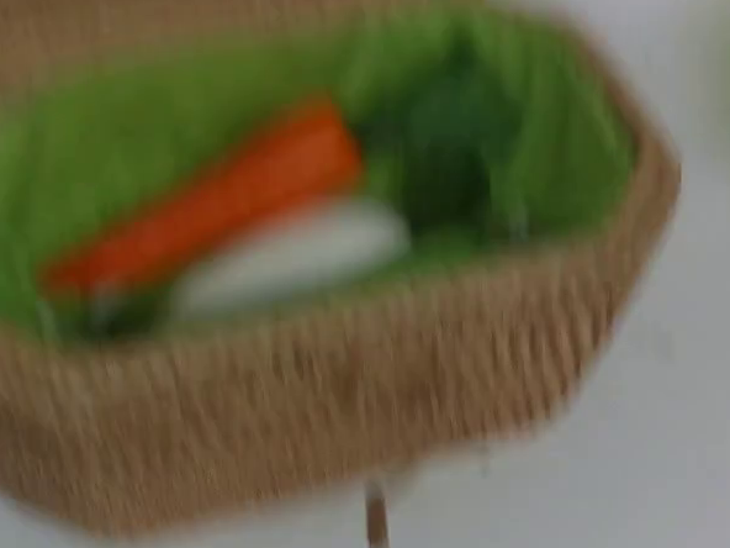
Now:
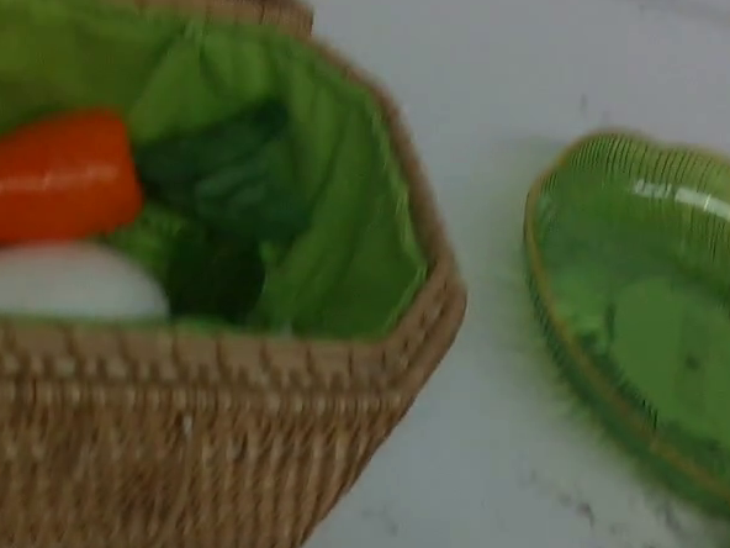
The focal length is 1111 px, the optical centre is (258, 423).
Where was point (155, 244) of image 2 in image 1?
[387, 163]
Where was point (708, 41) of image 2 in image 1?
out of view
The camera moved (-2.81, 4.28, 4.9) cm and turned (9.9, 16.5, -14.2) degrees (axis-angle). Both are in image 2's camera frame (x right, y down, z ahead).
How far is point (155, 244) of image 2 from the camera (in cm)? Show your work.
Match in image 1: (387, 163)
Lens distortion: small
Without the rotation = (387, 163) rotated by (-9.9, -16.5, 14.2) degrees = (103, 358)
Parallax in y = 358 - 244 = 114 px
Pixels from centre = 358 - 423 = -65 px
Depth = (focal length * move down - pixels from centre * move ahead) / parallax = (1111 * 4.28 - (-65) * 4.9) / 114 = (4755.08 - (-318.5)) / 114 = 5073.58 / 114 = 44.5 cm
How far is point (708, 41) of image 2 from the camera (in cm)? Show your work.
Match in image 1: out of view, so can't triangulate
Depth ~ 82.6 cm
